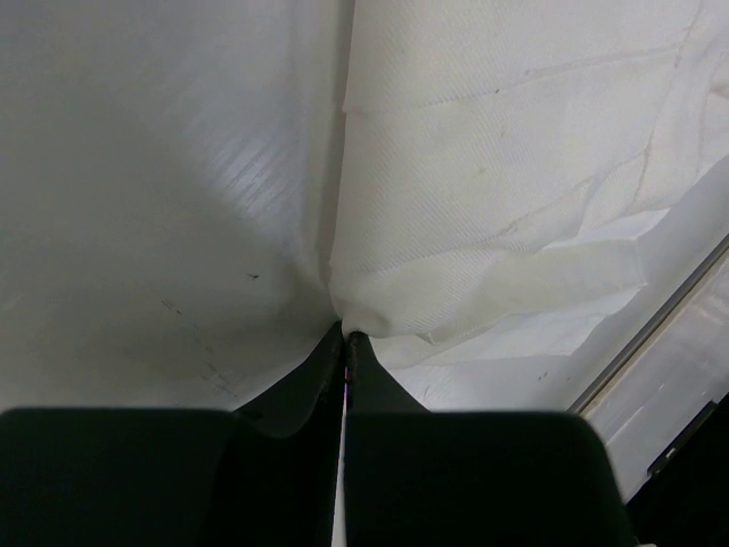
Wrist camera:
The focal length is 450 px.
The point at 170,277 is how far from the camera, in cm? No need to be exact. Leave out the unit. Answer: 11
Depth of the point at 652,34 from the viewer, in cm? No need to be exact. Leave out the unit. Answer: 16
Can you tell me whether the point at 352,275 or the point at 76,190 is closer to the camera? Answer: point at 76,190
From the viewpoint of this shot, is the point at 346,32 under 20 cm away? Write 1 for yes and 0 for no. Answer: 1
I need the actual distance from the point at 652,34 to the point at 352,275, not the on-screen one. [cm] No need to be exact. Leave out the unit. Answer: 14
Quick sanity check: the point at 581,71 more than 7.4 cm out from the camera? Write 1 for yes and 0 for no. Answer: 1
